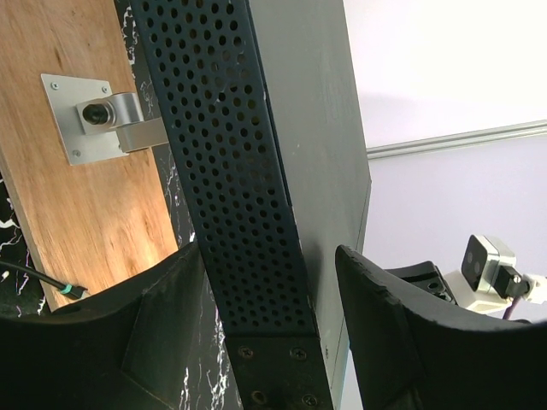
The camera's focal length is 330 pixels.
Is point [384, 120] less than 20 inches from the camera? Answer in JSON. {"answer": false}
Depth to point [309, 184], please. Use inches. Answer in JSON. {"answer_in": 6}
From the camera, how far is point [473, 116]? Use inches. Answer in JSON. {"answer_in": 35}
Out of point [355, 235] and point [404, 247], which one is the farther away? Answer in JSON. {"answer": "point [404, 247]"}
what is the distance from camera to point [474, 277] minus the distance to point [167, 364]
Use inches. Answer in JSON. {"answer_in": 8}
